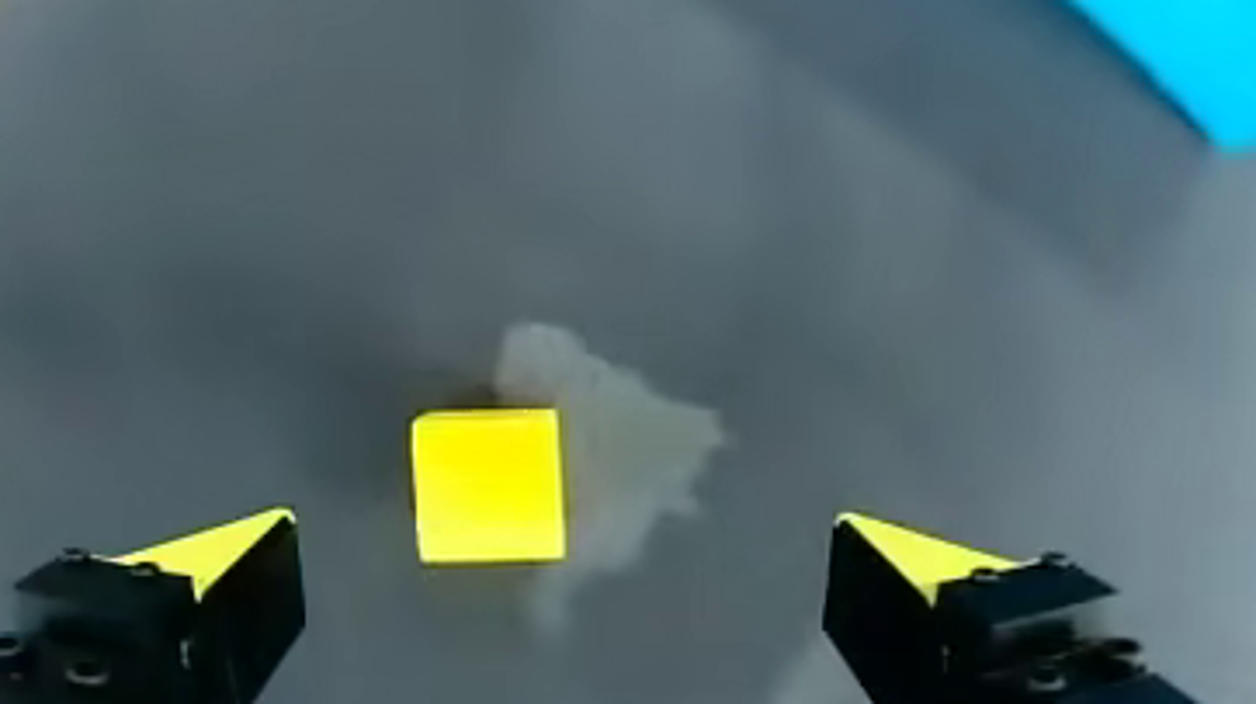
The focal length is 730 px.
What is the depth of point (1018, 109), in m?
0.191
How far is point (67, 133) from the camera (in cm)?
18.3
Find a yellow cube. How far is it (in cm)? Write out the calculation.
Location: (484, 466)
Edge pixels: (414, 487), (560, 487)
Apparent span = 560 − 414 = 146 px
Physical span ≈ 3.0 cm
Depth = focal length × physical span / apparent span = 730 × 3.0 / 146 = 15.0 cm
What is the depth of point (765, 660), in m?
0.164
